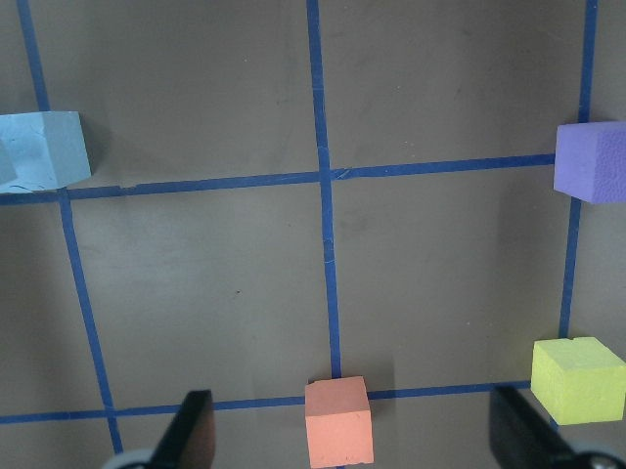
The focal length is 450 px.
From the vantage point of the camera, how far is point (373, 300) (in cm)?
45.8

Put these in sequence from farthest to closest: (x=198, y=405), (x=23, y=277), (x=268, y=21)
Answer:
(x=23, y=277) > (x=268, y=21) > (x=198, y=405)

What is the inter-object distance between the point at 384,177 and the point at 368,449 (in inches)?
10.21

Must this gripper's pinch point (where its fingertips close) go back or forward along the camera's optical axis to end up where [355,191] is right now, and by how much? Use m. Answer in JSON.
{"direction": "forward", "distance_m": 0.267}

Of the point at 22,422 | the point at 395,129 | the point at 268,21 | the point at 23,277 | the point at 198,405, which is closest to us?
the point at 198,405

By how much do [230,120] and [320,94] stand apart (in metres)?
0.08

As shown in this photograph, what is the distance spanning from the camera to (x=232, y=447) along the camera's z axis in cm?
50.4

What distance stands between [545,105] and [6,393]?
61.2 cm

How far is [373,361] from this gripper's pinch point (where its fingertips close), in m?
0.33

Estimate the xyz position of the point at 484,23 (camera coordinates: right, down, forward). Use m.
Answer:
(0.145, -0.180, 0.388)

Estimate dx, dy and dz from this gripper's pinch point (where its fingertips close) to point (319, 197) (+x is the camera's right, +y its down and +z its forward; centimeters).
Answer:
(-0.8, -9.2, 26.8)

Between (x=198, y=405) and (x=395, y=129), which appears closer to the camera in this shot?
(x=198, y=405)

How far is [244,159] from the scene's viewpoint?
417 mm

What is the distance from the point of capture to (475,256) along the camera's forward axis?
17.59 inches

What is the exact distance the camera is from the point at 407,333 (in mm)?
469

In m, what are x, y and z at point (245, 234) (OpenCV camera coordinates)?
(-0.067, -0.001, 0.437)

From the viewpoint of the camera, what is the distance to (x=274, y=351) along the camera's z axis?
18.59 inches

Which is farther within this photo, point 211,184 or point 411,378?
point 411,378

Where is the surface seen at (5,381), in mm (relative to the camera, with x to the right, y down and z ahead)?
(-328, 156, 478)

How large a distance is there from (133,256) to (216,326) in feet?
0.35

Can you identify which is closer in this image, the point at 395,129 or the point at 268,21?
the point at 268,21

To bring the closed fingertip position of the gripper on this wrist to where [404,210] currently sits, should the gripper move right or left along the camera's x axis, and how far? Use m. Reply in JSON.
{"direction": "right", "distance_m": 0.073}

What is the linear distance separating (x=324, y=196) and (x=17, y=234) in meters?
0.30

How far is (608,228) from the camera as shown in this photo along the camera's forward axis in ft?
1.45

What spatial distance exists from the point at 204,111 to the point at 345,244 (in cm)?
17.9

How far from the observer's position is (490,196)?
0.43 meters

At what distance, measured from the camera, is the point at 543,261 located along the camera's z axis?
0.45m
